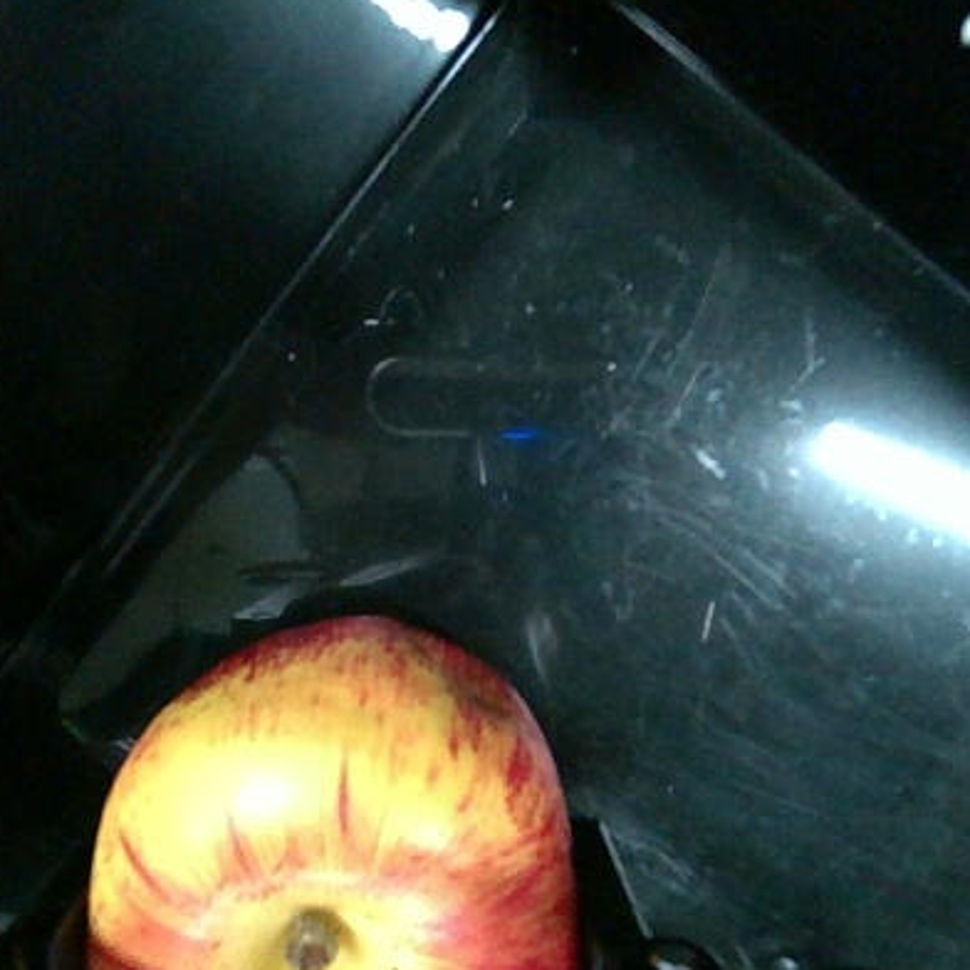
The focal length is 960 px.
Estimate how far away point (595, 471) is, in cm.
16.7
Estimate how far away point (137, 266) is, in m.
0.12
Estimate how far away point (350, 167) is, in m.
0.15
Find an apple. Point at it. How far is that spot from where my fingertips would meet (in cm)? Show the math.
Where the fingertips would meet: pixel (346, 892), depth ≈ 16.4 cm
Apple: pixel (330, 879), depth ≈ 11.4 cm
Ahead = object depth - fingertip depth = 11.4 - 16.4 = -5.0 cm
Right of the fingertips ≈ 0.1 cm
Down from the fingertips ≈ -2.1 cm
Straight-line distance = √(ahead² + right² + down²) = √((-5.0)² + 0.1² + (-2.1)²) = 5.4 cm
